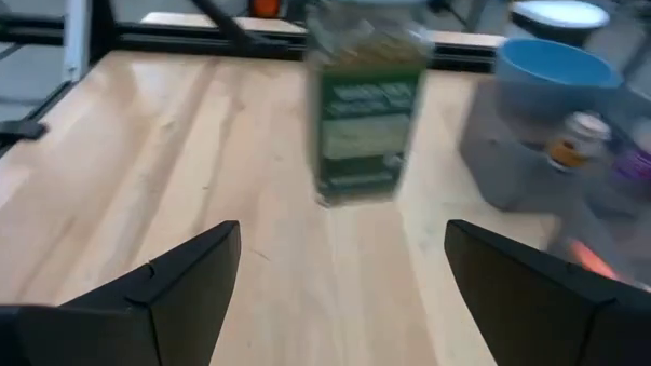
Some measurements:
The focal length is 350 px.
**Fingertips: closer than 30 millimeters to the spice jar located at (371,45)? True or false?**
false

